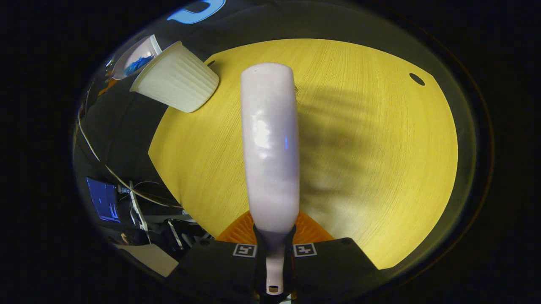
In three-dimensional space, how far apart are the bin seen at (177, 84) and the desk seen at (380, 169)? Approx. 47.0 centimeters.
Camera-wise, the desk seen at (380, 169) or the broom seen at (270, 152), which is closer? The broom.
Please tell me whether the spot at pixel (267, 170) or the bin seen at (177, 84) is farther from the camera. The bin seen at (177, 84).
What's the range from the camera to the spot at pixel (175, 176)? Approx. 33.4 centimeters.
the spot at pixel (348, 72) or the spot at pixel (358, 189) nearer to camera The spot at pixel (358, 189).
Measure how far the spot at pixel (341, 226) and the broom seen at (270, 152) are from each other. Approx. 19.0 centimeters.
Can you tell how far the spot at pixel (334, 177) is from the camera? Approx. 18.9 centimeters.
